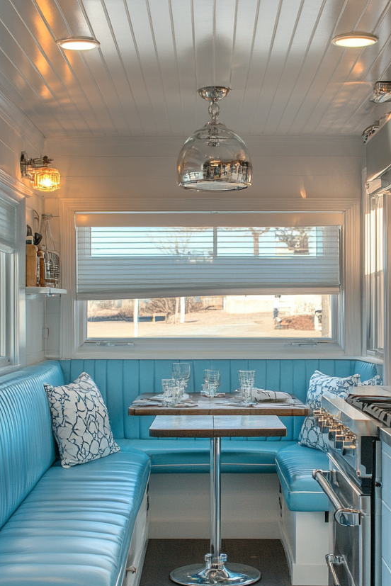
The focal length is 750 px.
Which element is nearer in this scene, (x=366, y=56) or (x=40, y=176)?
(x=366, y=56)

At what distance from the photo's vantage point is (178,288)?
5424 millimetres

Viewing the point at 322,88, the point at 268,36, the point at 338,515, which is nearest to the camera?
the point at 338,515

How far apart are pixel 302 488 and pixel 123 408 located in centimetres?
168

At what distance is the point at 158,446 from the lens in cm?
470

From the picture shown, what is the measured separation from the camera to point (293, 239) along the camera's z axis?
545 centimetres

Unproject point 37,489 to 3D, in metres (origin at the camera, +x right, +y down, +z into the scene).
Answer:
(-0.74, 0.93, 3.55)

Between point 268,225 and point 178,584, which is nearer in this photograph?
point 178,584

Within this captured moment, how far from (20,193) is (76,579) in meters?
2.83

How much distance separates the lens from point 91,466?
4.04 m

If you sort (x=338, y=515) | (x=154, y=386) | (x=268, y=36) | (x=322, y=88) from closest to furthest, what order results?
(x=338, y=515) → (x=268, y=36) → (x=322, y=88) → (x=154, y=386)

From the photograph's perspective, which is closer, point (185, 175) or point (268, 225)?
point (185, 175)

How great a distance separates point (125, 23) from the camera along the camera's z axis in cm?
315

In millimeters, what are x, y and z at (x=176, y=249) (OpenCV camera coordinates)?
(-140, -319, 5451)

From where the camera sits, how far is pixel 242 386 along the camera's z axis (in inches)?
165

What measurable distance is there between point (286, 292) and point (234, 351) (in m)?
0.57

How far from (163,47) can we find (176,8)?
47cm

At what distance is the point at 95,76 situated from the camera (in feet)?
12.8

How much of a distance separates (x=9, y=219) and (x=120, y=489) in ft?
6.18

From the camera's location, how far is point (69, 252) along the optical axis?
17.7 ft

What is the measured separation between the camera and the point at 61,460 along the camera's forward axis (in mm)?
4141

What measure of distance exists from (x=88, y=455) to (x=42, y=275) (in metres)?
1.27

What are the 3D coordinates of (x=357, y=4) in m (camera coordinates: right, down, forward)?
(0.64, -1.13, 2.93)
